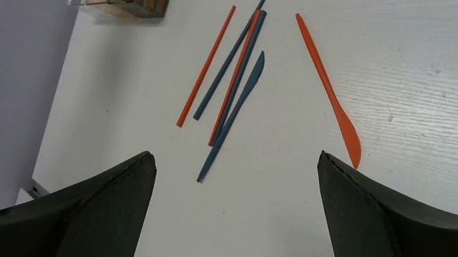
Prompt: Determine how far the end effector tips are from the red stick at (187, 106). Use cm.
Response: roughly 30.4 centimeters

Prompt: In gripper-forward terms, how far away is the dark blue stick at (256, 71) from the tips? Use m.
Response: roughly 0.212 meters

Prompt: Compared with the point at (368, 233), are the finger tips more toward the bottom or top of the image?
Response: top

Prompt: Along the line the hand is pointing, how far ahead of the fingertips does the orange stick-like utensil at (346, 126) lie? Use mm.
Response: roughly 112 millimeters

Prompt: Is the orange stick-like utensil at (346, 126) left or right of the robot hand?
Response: right

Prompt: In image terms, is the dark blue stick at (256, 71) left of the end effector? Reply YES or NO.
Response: NO

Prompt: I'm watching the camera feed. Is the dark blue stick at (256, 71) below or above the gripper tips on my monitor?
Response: above

